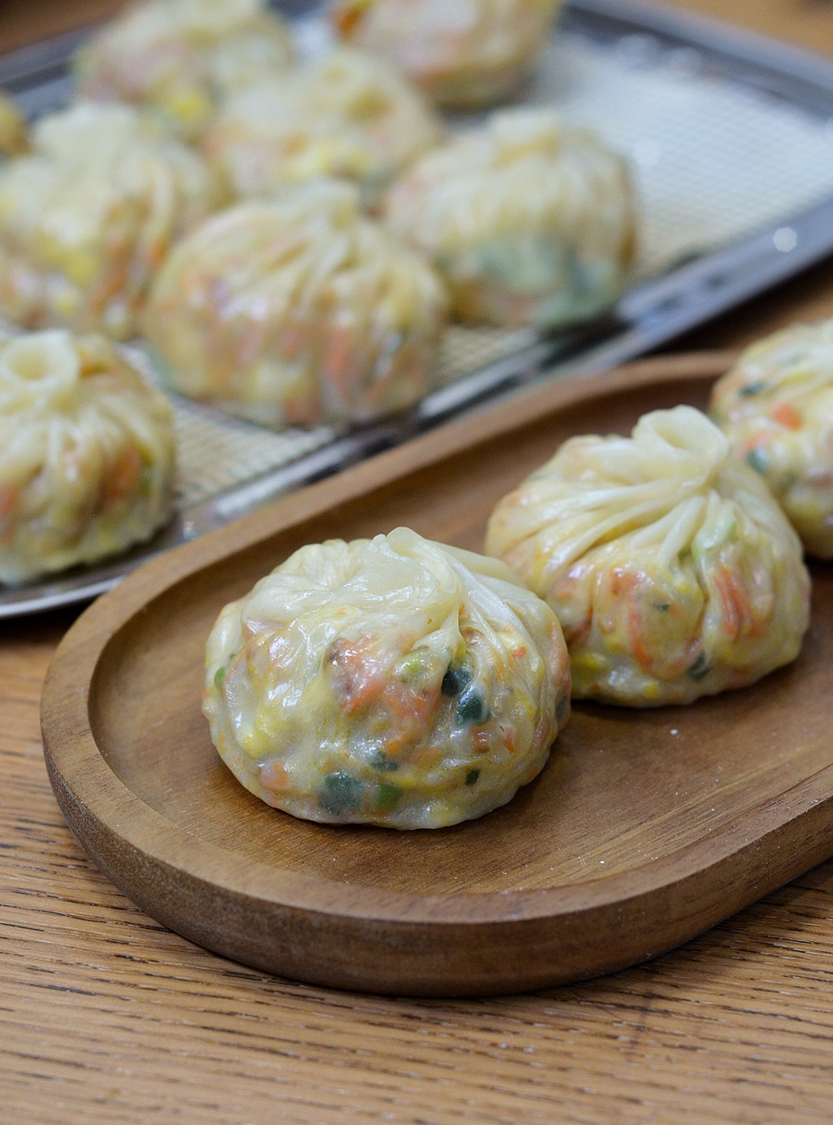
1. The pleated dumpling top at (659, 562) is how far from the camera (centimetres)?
That's 38.9 centimetres.
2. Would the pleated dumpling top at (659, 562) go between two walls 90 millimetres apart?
Yep
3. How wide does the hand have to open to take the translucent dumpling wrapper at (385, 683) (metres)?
Best guess: 0.064 metres.
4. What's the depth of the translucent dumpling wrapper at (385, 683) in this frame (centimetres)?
Close to 35.8 centimetres.
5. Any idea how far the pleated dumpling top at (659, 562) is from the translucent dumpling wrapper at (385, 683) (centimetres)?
roughly 6.4 centimetres
